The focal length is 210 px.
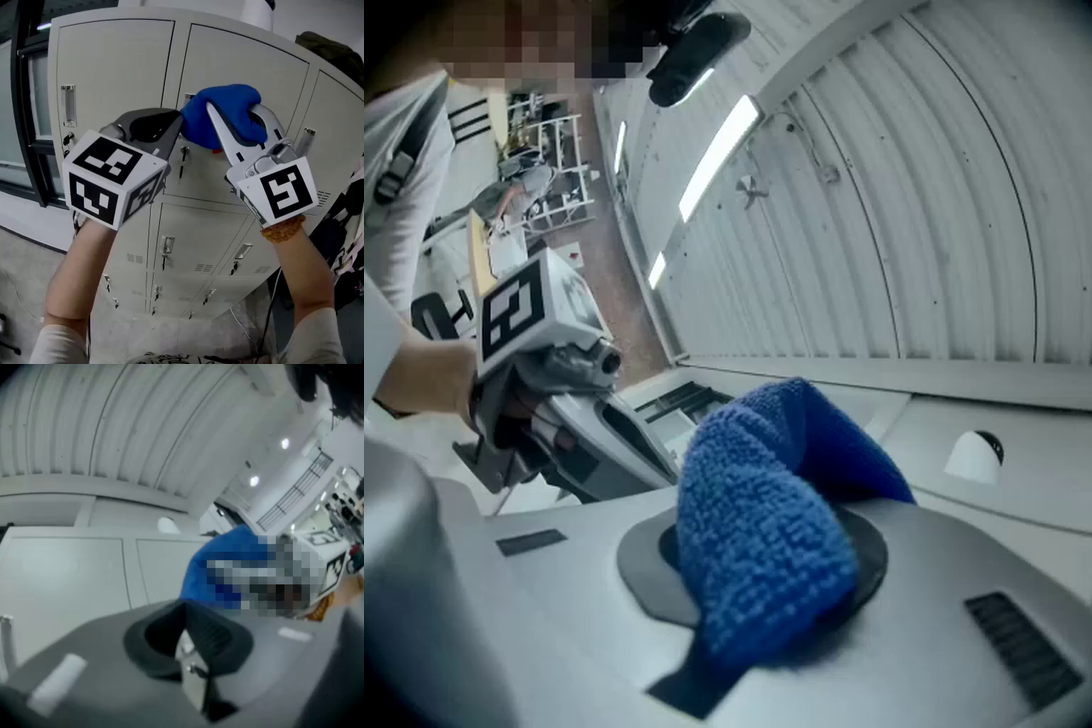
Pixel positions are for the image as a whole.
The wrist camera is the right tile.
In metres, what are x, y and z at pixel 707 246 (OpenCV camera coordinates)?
(-0.273, -1.399, 2.399)

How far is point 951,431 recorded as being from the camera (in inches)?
22.14

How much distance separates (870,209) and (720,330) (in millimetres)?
2333

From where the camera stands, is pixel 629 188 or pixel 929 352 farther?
pixel 629 188

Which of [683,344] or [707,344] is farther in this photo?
[683,344]

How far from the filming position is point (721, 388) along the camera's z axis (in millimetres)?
3103

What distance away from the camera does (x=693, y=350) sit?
14.574 ft

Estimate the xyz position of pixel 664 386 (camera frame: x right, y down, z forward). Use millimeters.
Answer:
(-1270, 439, 4276)

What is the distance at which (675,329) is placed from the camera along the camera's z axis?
475.3 cm

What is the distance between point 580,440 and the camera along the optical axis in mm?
101

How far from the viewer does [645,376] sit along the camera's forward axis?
466.8 centimetres

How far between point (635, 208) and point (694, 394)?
161.75 inches

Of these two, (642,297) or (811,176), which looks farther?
(642,297)

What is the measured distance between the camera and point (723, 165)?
3.764 feet

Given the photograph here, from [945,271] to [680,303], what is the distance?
3.88 m

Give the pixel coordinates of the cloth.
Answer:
[766, 533]

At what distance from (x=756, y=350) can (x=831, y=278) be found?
130.2 centimetres

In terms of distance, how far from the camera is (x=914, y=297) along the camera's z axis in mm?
829
